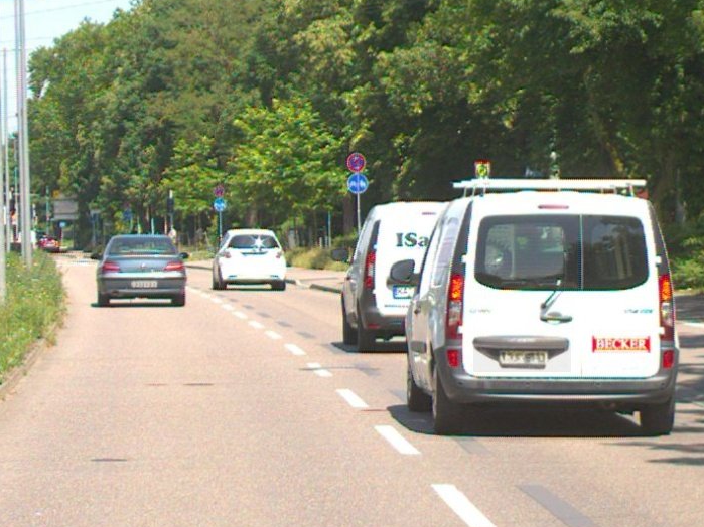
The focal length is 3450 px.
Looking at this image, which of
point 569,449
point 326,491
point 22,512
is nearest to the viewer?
point 22,512

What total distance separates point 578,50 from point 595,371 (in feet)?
143

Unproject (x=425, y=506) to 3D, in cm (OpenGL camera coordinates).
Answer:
(40, -131, -1873)

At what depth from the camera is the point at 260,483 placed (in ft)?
66.6

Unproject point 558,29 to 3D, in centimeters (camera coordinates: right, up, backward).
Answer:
(401, 452, -6713)

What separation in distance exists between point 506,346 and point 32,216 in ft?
90.3

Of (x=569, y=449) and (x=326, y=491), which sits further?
(x=569, y=449)

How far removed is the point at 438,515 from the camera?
18.3 m

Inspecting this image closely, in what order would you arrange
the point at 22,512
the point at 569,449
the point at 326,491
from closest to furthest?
1. the point at 22,512
2. the point at 326,491
3. the point at 569,449

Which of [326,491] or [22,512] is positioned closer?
[22,512]

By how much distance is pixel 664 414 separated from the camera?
24.6 meters

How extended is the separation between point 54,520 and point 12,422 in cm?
873

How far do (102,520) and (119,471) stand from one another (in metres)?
3.45

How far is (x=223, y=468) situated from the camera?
2179 cm

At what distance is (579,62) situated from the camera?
6719 cm

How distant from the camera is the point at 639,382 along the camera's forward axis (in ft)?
78.9

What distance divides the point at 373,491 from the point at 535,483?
1.17 metres

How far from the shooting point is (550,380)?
78.8 feet

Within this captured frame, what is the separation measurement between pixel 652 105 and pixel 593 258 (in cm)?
5313

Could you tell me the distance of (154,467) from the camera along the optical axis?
2179 cm

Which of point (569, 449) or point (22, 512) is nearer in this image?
point (22, 512)

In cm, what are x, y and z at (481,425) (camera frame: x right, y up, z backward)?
(92, -114, -2436)

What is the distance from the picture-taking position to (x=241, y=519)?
1795 centimetres
